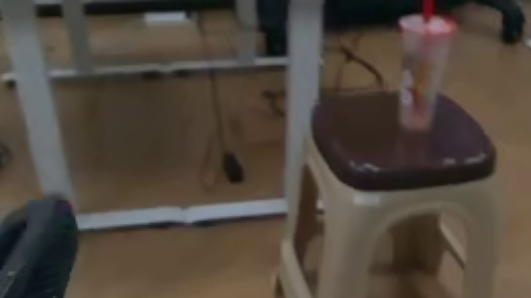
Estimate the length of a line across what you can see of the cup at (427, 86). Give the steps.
Real size ≈ 18.3 cm
Edge pixels: (427, 19), (427, 129)
Size in the image = 129 - 19 = 110 px
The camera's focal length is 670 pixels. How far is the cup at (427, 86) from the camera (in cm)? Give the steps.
Depth = focal length · real size / size in the image = 670 · 18.3 / 110 = 111.5 cm
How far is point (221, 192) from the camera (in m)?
1.837
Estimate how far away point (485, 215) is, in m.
1.124
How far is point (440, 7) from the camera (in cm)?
288.2
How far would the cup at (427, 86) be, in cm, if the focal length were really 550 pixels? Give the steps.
Depth = focal length · real size / size in the image = 550 · 18.3 / 110 = 91.5 cm
